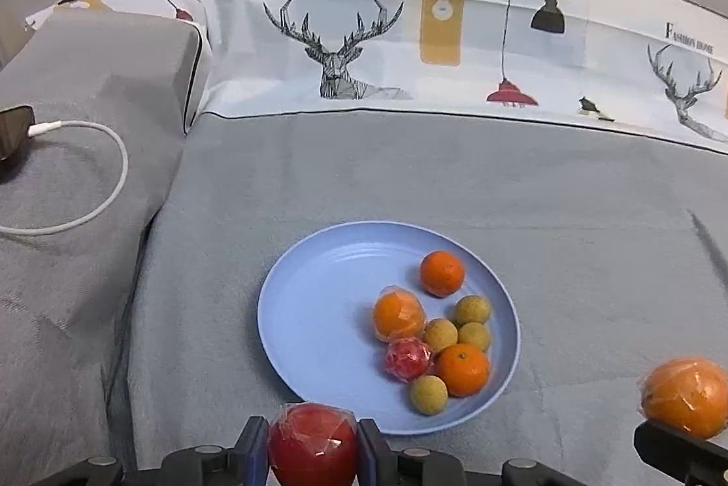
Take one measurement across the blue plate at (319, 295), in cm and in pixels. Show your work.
Physical size: about 19.8 cm
Edge pixels: (267, 274), (512, 374)
Apparent size = sqrt((512 - 267)^2 + (374 - 274)^2) = 265 px
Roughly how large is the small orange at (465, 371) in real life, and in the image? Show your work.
Physical size: about 3.8 cm
Edge pixels: (447, 347), (479, 390)
Apparent size = sqrt((479 - 447)^2 + (390 - 347)^2) = 54 px
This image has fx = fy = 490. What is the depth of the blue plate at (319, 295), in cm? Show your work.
Distance = focal length * physical size / apparent size = 490 * 19.8 / 265 = 36.6 cm
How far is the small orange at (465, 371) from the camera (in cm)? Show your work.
Distance = focal length * physical size / apparent size = 490 * 3.8 / 54 = 34.5 cm
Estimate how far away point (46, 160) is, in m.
0.275
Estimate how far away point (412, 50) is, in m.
0.617
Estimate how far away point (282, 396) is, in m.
0.335
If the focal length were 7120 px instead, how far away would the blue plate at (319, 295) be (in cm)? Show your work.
Distance = focal length * physical size / apparent size = 7120 * 19.8 / 265 = 532.0 cm
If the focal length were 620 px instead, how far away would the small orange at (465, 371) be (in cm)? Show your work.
Distance = focal length * physical size / apparent size = 620 * 3.8 / 54 = 43.6 cm
